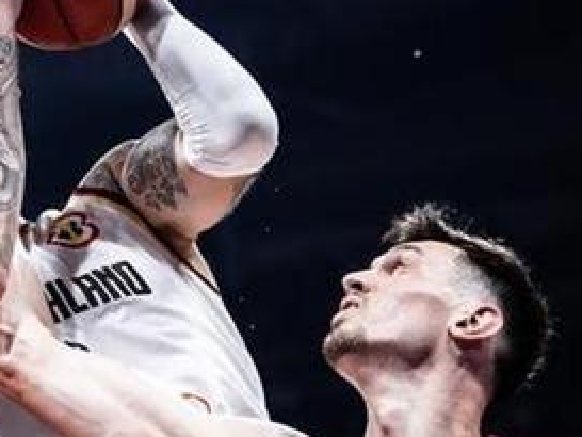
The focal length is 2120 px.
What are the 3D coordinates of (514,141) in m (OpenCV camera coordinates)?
(1.97, -0.68, 19.18)

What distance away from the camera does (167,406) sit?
3505 mm

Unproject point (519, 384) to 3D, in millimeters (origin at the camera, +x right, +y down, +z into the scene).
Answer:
(397, 292, 3770)

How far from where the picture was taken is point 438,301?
3693 millimetres

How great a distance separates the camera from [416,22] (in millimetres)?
17723

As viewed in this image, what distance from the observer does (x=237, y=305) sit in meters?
16.6

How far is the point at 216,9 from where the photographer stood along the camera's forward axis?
16599mm

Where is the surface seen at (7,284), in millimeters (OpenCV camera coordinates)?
(-471, 109, 3511)

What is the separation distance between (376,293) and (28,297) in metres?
0.60

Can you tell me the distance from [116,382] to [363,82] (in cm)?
1452

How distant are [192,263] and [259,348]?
12866mm

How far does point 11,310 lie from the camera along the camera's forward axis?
3549mm

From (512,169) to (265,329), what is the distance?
332 centimetres

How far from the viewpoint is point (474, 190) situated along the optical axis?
19136 mm

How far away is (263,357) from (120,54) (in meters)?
2.67

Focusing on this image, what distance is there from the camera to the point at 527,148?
62.8 ft

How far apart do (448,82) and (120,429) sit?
50.2ft

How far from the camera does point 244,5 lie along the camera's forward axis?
16845 mm
